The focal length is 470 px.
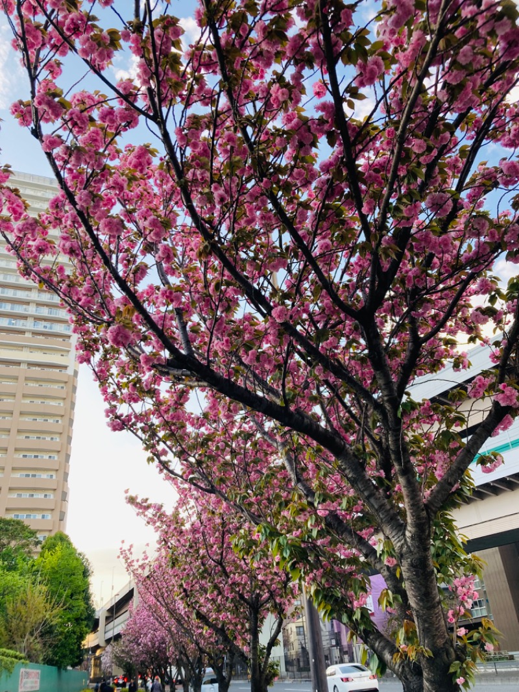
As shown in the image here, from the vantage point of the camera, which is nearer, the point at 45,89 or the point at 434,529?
the point at 45,89

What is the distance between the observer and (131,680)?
45.1m

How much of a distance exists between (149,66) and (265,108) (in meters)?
0.89

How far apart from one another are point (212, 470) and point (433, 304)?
4.51 metres

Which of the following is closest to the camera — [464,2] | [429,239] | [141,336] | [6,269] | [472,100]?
[464,2]

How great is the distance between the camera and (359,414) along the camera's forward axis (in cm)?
546

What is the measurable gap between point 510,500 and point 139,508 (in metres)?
12.7

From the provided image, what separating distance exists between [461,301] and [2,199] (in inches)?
203

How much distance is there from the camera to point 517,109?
3.92 metres

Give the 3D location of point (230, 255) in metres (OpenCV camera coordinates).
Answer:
(-0.27, -0.85, 4.43)

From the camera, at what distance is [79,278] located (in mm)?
5883

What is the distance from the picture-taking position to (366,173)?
398cm

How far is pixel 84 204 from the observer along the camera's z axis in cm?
357

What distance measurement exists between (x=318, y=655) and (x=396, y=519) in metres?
5.89

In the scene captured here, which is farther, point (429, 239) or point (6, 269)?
point (6, 269)

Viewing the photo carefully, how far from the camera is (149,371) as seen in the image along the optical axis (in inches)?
231

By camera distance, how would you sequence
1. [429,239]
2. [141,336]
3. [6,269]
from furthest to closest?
[6,269], [141,336], [429,239]

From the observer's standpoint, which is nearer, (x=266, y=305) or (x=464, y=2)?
(x=464, y=2)

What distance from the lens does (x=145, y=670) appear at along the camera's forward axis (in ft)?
153

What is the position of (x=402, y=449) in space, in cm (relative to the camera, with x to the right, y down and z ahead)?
(115, 83, 379)

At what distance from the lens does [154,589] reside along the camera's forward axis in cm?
1766

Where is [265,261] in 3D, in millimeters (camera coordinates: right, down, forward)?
(58, -785, 4422)

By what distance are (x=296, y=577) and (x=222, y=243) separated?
10.5 ft
